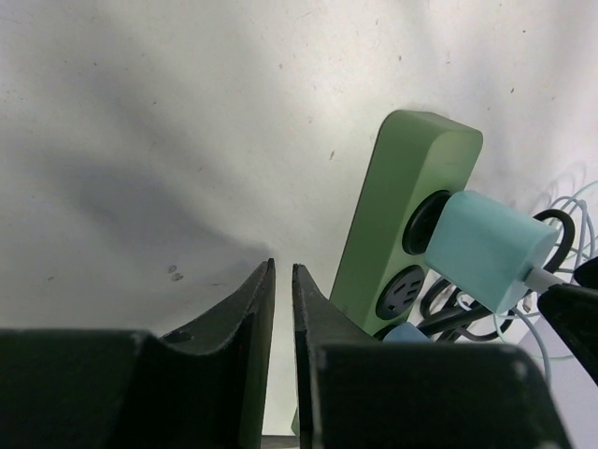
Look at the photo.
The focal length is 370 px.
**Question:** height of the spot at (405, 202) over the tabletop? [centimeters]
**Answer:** 3 centimeters

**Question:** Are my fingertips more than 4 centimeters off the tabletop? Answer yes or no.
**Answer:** No

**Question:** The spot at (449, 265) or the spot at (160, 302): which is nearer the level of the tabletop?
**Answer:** The spot at (160, 302)

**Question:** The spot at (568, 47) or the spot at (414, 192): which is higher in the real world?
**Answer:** The spot at (414, 192)

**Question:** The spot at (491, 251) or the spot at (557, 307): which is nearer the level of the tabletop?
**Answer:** The spot at (491, 251)

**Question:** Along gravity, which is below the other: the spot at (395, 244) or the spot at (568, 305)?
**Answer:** The spot at (395, 244)

